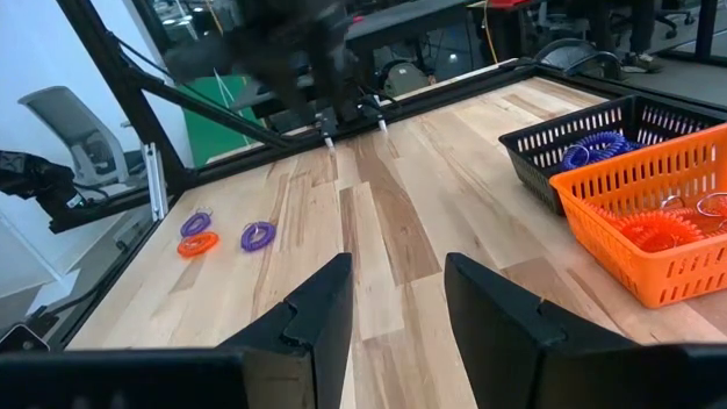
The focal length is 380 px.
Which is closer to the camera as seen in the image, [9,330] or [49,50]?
[9,330]

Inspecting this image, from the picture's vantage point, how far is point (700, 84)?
235.5cm

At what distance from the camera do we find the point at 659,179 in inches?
11.97

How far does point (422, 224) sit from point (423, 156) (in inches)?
6.93

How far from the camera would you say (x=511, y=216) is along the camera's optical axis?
366 mm

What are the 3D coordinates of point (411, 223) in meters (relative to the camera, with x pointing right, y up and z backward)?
(0.053, -0.021, -0.411)

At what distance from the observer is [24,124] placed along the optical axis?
8.039 feet

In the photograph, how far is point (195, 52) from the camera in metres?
0.244

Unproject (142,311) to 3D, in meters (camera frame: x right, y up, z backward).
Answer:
(-0.248, -0.121, -0.424)

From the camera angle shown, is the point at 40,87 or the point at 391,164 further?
the point at 40,87

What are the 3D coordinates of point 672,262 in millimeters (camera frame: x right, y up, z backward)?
(176, -33, -210)

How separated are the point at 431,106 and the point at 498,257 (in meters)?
0.465

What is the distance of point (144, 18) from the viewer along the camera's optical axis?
3335 millimetres

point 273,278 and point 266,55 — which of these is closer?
point 266,55

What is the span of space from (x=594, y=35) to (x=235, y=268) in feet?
10.038

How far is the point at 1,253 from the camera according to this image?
8.097 feet

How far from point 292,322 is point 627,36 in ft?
12.144

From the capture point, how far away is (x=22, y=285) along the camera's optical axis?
2.575m

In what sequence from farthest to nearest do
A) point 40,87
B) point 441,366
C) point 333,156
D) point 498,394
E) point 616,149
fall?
point 40,87
point 333,156
point 616,149
point 441,366
point 498,394

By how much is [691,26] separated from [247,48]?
388.5 centimetres

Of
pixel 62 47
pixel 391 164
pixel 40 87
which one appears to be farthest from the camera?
pixel 62 47

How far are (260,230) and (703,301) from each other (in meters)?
0.443

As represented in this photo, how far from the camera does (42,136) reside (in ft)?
8.304
